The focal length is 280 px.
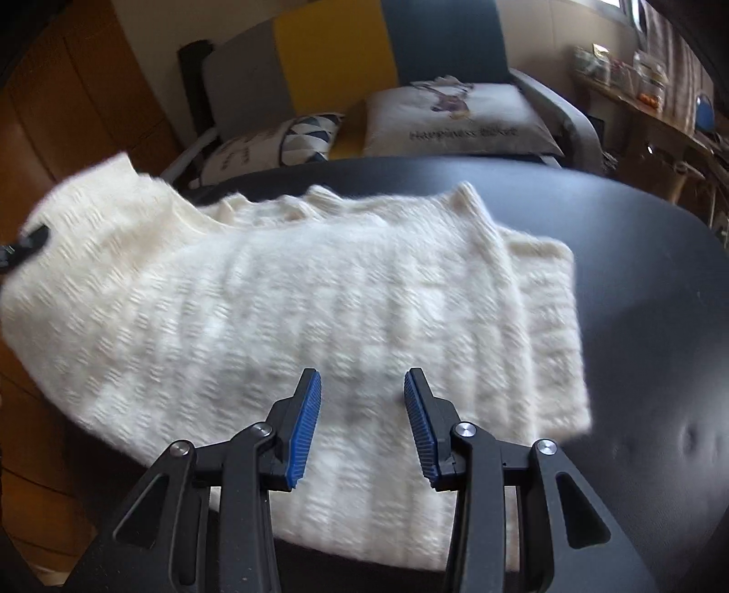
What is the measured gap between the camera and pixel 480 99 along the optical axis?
0.542 meters

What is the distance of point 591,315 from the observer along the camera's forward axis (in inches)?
5.98

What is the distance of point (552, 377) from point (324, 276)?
14.9cm

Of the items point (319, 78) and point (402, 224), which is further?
point (319, 78)

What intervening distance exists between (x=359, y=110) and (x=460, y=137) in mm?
396

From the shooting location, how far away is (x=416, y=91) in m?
0.609

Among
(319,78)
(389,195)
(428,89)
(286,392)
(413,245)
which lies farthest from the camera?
(319,78)

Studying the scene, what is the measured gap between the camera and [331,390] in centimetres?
13.8

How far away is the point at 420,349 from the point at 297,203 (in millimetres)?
201

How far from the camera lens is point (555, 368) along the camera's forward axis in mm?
121

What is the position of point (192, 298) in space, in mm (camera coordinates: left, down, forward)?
(128, -4, 186)

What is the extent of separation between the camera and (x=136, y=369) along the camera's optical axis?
15.6 cm

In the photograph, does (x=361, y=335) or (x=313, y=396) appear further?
(x=361, y=335)

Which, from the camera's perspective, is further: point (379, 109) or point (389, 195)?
point (379, 109)

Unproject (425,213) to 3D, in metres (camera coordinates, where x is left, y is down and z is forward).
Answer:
(-0.051, -0.071, 0.208)

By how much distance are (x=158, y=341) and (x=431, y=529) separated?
0.209 m

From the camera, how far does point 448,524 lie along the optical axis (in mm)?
94

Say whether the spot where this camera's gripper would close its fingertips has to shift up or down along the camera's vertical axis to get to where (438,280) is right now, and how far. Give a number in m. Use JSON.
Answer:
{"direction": "up", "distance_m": 0.051}

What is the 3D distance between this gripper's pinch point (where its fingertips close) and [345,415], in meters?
0.020

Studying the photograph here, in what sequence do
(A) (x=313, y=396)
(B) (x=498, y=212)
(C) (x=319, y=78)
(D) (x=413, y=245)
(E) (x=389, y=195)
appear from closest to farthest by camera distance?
(A) (x=313, y=396) < (D) (x=413, y=245) < (B) (x=498, y=212) < (E) (x=389, y=195) < (C) (x=319, y=78)

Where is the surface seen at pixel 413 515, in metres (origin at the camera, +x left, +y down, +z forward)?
(-0.024, 0.097, 0.100)

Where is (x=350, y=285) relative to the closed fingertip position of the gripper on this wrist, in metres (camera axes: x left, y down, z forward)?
(0.007, -0.048, 0.042)

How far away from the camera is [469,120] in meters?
0.552

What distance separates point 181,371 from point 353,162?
31.1 centimetres

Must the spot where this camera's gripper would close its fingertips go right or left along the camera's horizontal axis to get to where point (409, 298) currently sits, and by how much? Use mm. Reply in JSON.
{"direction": "right", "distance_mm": 27}

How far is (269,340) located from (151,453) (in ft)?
0.367

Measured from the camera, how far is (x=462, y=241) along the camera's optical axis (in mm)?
180
